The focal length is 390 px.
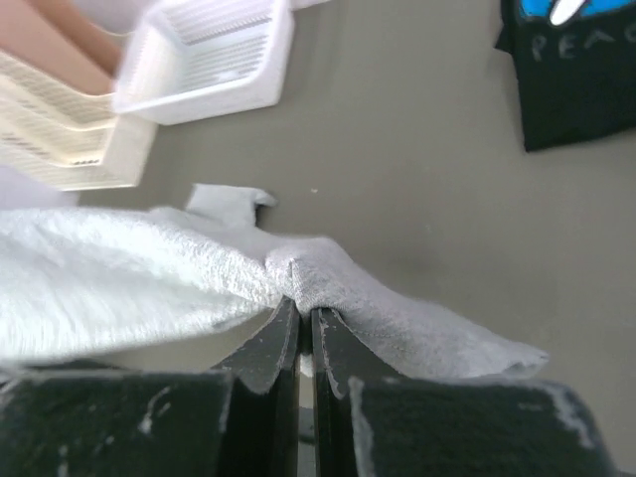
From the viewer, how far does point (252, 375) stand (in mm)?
70

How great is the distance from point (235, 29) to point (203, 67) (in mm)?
100

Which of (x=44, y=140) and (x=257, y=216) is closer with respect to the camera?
(x=257, y=216)

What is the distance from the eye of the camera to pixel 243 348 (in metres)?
0.088

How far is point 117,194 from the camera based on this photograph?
795 mm

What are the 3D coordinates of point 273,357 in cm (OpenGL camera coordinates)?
(-0.9, -2.4, -8.2)

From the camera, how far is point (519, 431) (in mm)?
31

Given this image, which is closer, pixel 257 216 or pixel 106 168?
pixel 257 216

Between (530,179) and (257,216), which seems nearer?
(530,179)

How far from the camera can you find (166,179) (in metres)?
0.746

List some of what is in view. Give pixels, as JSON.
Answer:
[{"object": "shirt", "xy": [148, 278]}]

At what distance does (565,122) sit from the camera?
43.4 centimetres

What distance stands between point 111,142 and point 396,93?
1.715ft

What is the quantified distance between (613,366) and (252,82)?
584 millimetres

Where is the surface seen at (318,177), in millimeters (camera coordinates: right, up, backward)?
(1, 99, -598)

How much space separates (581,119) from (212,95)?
0.533 m

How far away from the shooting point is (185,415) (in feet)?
0.103

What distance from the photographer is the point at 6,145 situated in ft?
2.416
